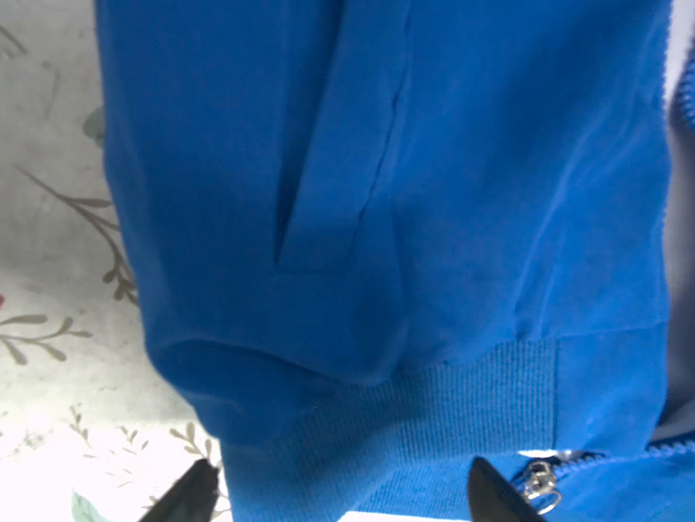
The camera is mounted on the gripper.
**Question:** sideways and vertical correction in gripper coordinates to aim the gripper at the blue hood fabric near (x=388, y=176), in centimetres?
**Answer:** Shift 1.3 cm right and 7.4 cm up.

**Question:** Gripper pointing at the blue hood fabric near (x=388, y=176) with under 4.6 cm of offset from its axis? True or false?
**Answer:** false

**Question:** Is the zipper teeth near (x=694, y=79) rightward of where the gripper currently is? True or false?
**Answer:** true

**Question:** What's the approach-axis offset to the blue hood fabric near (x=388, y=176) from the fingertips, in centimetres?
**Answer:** Around 2.6 cm forward.

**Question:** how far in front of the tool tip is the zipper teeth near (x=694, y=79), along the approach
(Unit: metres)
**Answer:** Looks like 0.071 m.

